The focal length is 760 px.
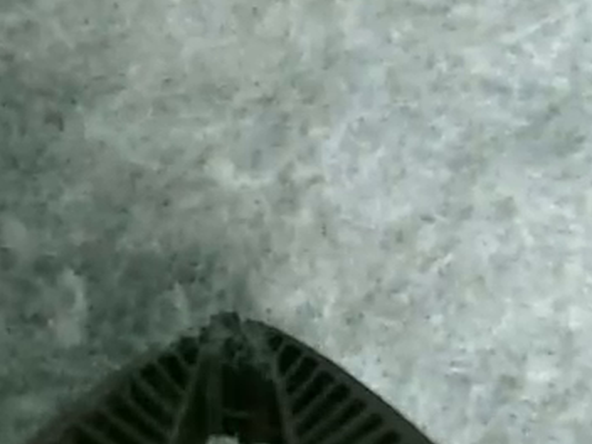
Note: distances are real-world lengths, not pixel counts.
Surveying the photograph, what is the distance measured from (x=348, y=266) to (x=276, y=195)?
18mm

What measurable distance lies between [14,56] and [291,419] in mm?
86

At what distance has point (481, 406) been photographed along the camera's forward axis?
13.2 centimetres

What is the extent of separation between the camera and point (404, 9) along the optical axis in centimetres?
13.9

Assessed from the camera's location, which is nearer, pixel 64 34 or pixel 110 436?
pixel 110 436

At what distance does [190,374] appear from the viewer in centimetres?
11.1

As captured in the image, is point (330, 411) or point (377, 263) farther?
point (377, 263)

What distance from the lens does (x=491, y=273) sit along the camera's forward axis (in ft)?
0.44

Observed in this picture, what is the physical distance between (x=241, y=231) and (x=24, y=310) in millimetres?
40

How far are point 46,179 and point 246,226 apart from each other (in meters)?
0.04

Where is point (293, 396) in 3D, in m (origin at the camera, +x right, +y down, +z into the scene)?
(0.000, 0.024, 0.106)

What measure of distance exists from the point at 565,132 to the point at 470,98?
0.059 feet

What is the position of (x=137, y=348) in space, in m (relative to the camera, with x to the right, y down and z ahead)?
(-0.028, 0.022, 0.133)

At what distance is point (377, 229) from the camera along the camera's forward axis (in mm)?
134

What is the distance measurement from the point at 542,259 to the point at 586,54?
3.8 cm

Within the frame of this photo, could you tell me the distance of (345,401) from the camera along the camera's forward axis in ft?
0.34

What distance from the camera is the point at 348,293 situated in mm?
133

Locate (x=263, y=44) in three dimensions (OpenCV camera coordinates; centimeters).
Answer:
(-0.6, -3.3, 13.9)

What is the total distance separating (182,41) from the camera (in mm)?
139

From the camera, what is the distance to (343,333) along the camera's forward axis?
133mm
